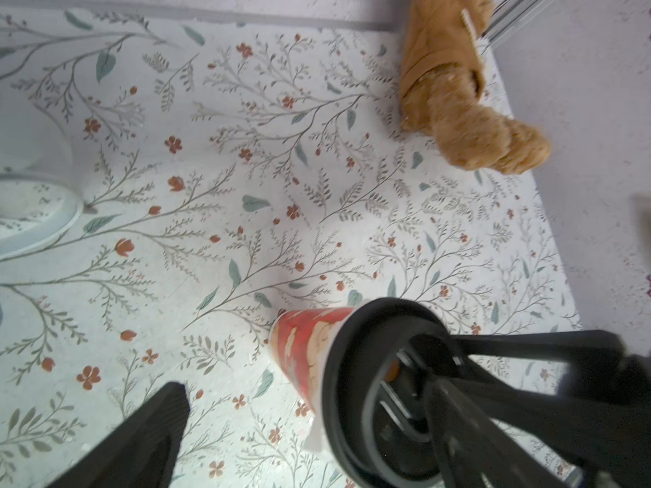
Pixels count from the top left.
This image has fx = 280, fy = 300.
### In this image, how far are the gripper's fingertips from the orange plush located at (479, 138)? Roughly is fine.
32 centimeters.

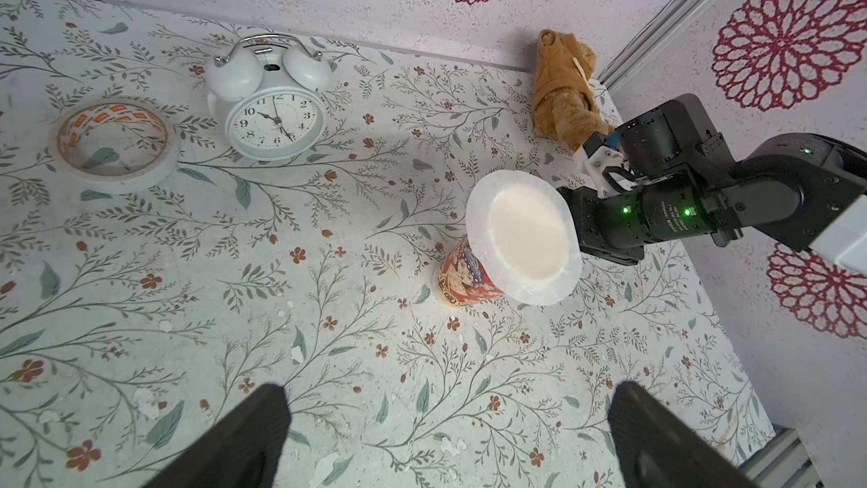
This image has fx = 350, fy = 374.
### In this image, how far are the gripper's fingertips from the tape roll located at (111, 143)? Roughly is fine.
44 centimeters.

